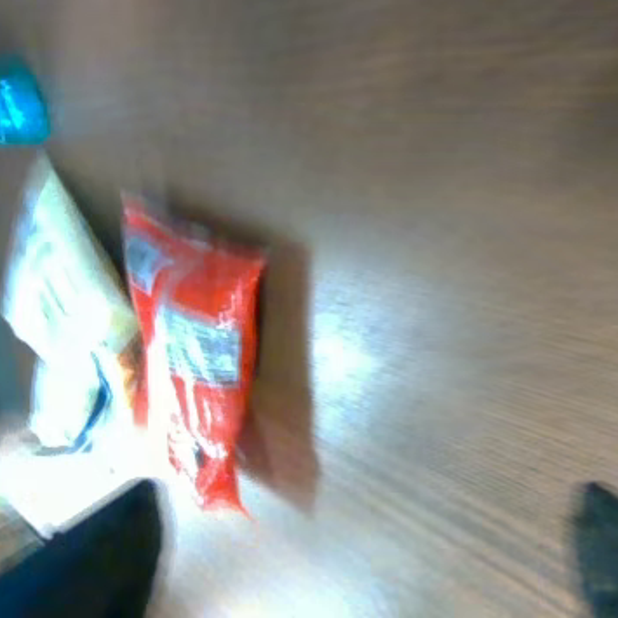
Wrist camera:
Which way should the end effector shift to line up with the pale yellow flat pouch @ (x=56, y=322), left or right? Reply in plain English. Easy: left.
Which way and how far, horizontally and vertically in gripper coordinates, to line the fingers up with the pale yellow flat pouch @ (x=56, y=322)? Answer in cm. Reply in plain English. In the gripper's frame, pointing the fingers straight at the pale yellow flat pouch @ (x=56, y=322) calls for a shift of 20.4 centimetres left and 9.3 centimetres down.
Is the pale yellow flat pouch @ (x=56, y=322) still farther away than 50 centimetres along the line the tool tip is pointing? No.
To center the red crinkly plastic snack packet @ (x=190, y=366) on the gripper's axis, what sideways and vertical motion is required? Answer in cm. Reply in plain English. To line the gripper up with the red crinkly plastic snack packet @ (x=190, y=366) in its own frame, it should move 8.1 centimetres left and 6.3 centimetres down.
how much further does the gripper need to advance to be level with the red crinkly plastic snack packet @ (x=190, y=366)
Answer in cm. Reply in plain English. 15.1 centimetres in the pointing direction.
